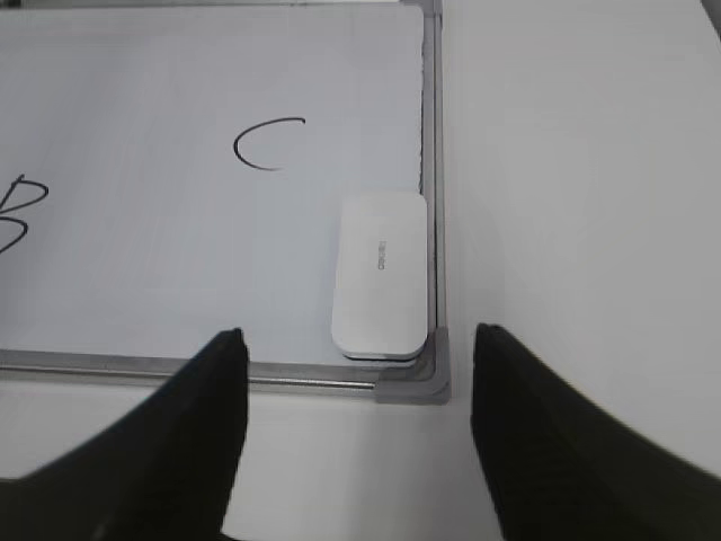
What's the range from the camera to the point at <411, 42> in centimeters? 56.5 cm
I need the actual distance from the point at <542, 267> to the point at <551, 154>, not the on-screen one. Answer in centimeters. 11.6 cm
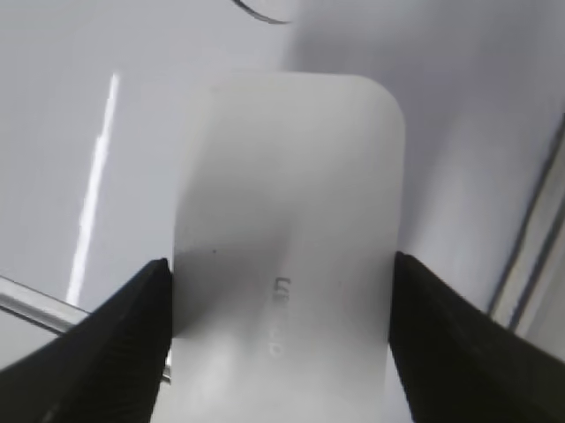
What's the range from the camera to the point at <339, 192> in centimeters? 10.9 cm
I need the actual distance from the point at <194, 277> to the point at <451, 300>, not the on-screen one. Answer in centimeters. 6.1 cm
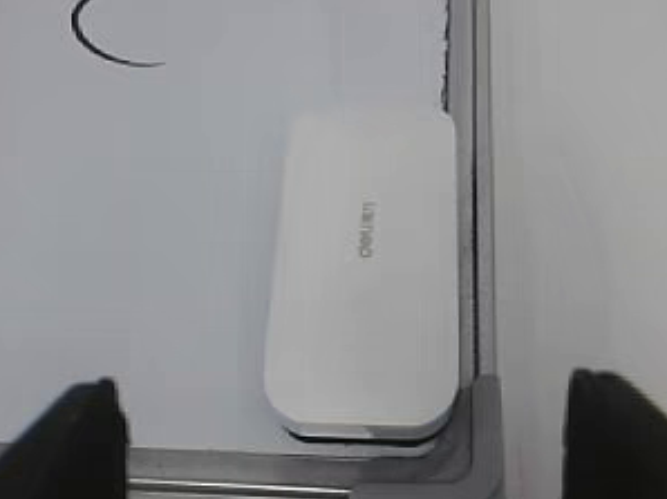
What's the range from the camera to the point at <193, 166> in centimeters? 43.4 cm
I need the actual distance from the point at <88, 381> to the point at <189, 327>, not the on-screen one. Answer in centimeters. 4.0 cm
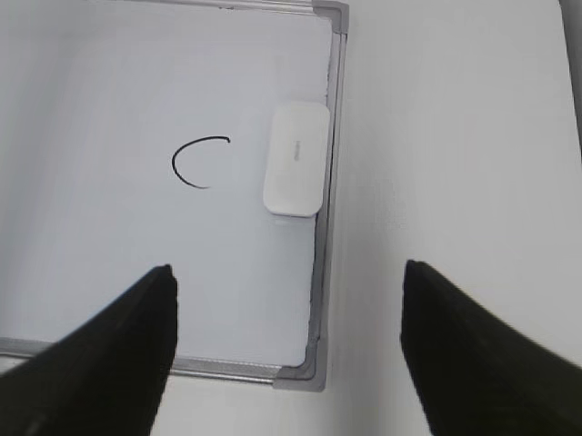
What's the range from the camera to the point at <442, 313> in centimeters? 9.5 cm
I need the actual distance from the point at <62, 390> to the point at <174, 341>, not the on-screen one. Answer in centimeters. 5.1 cm
